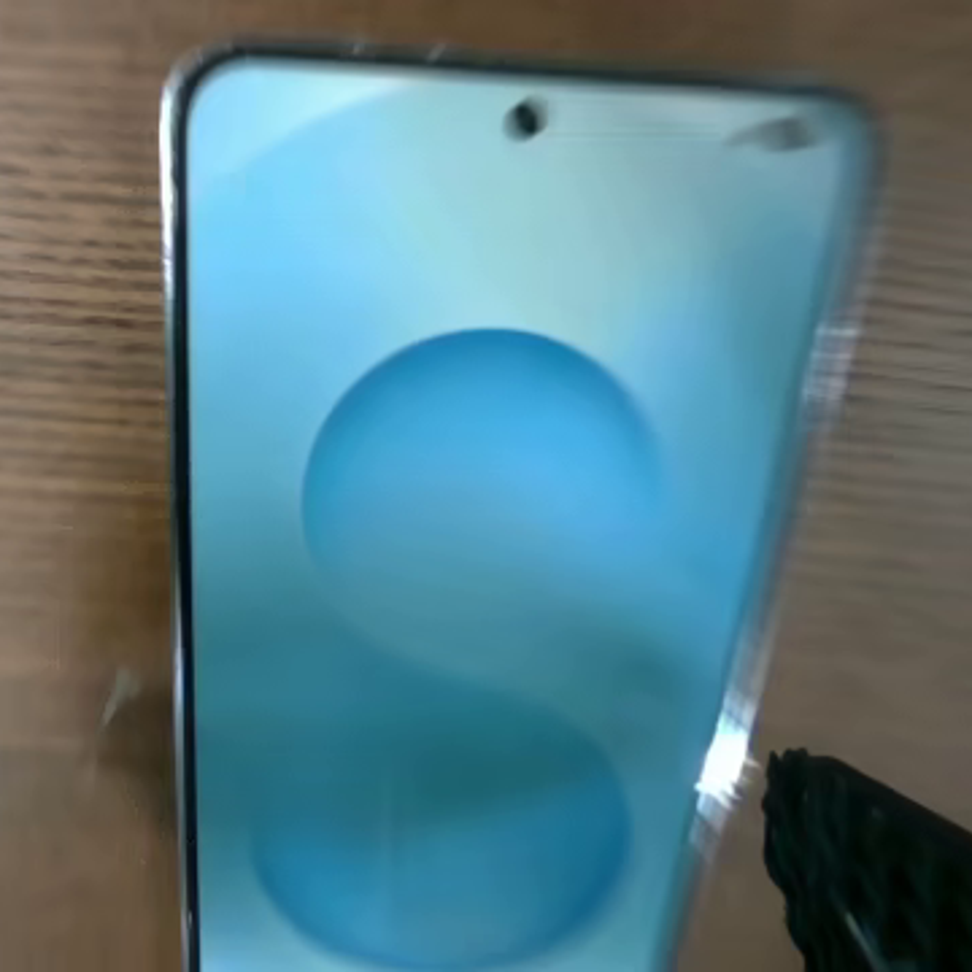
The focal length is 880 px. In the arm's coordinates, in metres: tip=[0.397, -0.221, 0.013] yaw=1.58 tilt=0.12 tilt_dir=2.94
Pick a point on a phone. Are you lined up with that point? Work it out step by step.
Phone: pixel (511, 265)
Where the gripper would land: (366, 717)
Gap right in the picture: about 0.015 m
Gap up in the picture: about 0.055 m
Picture right, in the arm's axes = (cos(yaw), sin(yaw)) = (cos(1.58), sin(1.58)) = (-0.009, 1.000)
Picture up, in the arm's axes = (-sin(yaw), cos(yaw)) = (-1.000, -0.009)
Move = gap right * picture right + gap up * picture up = 0.015 * (-0.009, 1.000) + 0.055 * (-1.000, -0.009) = (-0.055, 0.015) m
Target = tip + move = (0.397, -0.221) + (-0.055, 0.015) = (0.342, -0.206) m
Distance to move = sqrt((-0.055)^2 + 0.015^2) = 0.057 m
Lined up (within 0.02 m)? 0.057 >= 0.02, so no
